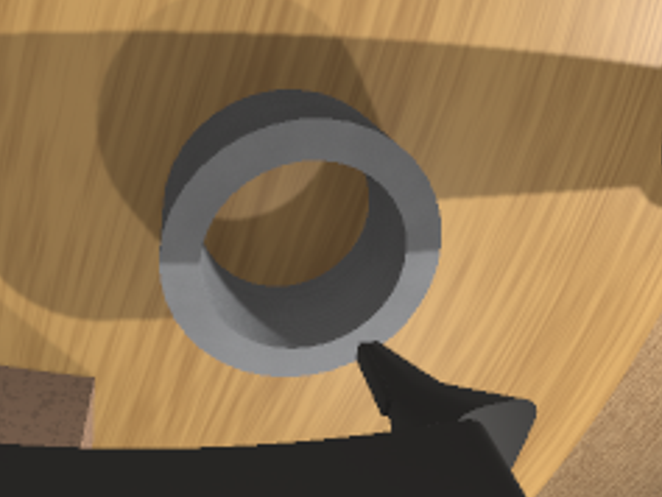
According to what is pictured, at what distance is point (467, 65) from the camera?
0.801 feet

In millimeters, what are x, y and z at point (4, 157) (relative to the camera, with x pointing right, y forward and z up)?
(-133, 212, 36)

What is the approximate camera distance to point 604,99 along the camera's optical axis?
0.888 ft

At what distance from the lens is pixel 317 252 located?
266mm

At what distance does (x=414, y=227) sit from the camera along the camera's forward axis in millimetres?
216

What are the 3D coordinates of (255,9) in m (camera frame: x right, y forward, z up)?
(-0.026, 0.212, 0.091)

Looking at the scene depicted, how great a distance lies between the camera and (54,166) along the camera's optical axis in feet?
0.718

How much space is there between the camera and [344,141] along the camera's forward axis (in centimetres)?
19.4

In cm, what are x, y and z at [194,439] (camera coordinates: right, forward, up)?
(-6.8, 30.3, -10.5)

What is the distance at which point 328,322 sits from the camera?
9.48 inches

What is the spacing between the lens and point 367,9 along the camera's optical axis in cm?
22.3

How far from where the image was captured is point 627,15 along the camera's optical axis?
0.255 m
